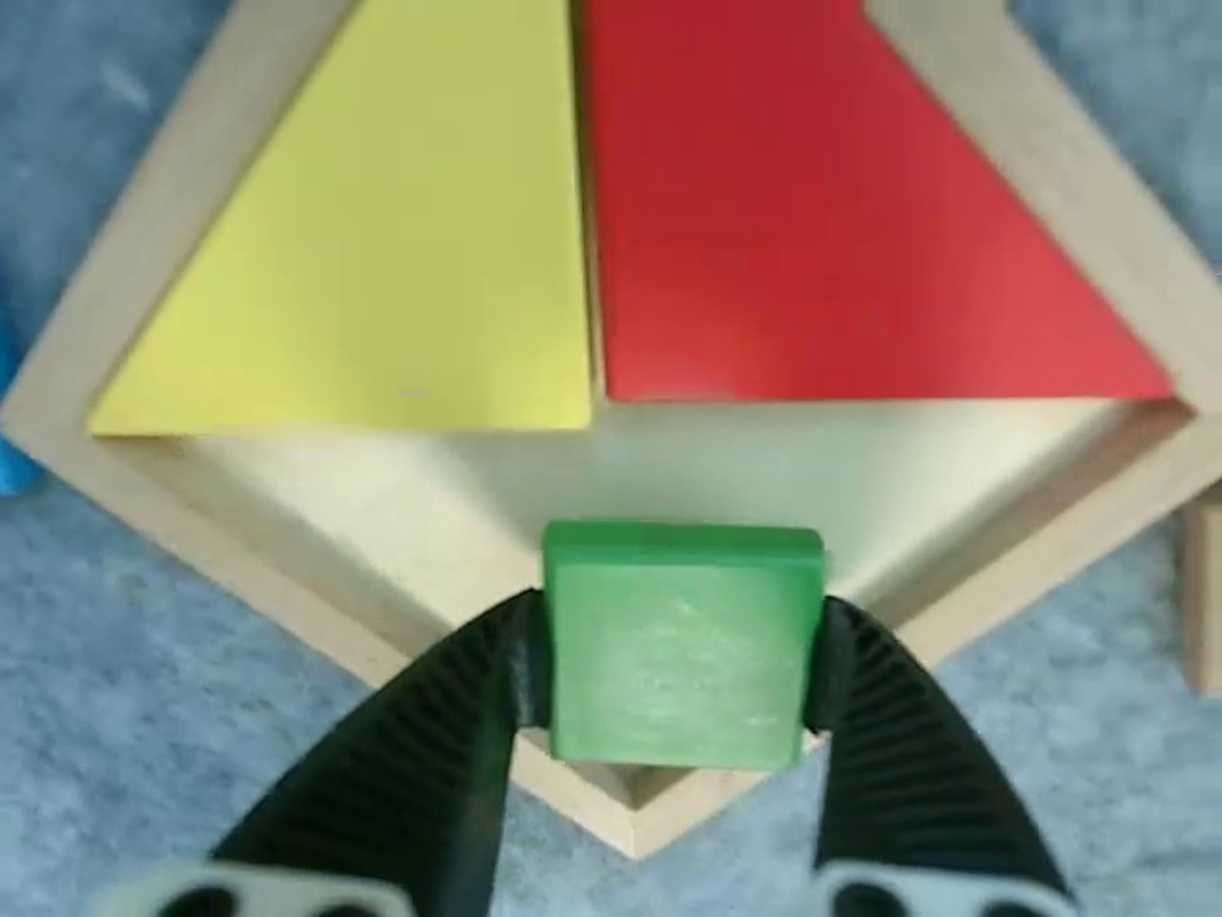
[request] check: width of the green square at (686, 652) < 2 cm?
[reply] No
